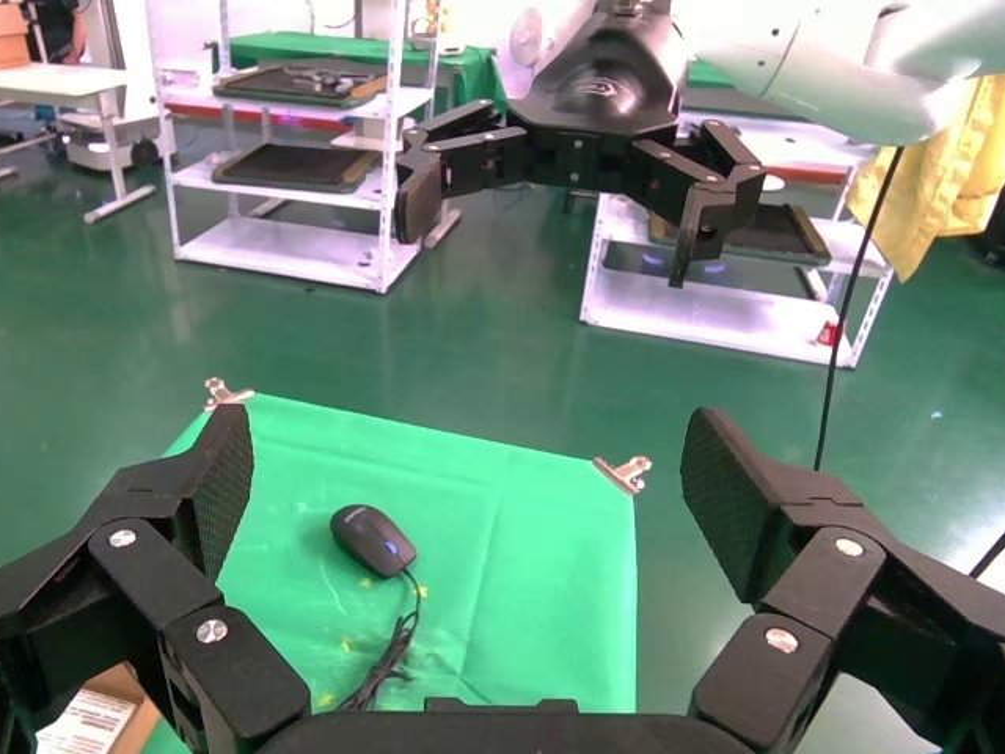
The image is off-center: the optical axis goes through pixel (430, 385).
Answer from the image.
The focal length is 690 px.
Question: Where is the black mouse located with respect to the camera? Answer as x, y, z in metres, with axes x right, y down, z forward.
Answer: (-0.065, 0.152, 0.701)

